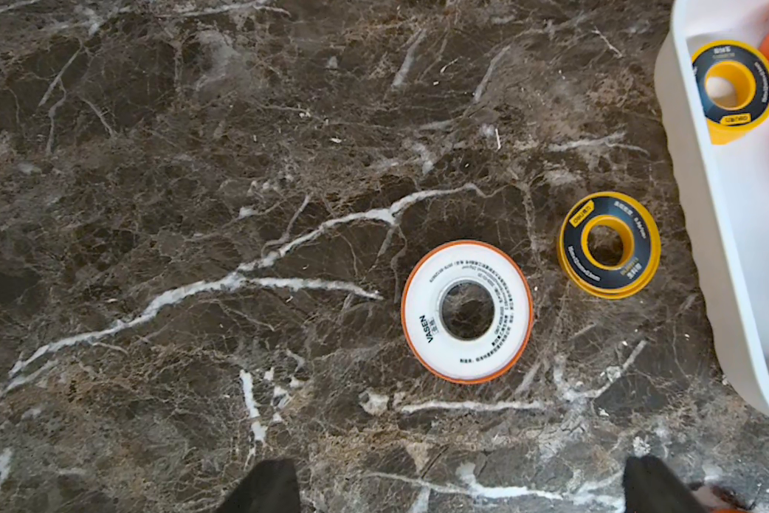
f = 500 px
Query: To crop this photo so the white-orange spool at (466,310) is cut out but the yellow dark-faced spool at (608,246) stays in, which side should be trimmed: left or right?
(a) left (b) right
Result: a
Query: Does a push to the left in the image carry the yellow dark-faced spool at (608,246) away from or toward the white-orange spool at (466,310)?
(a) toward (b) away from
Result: a
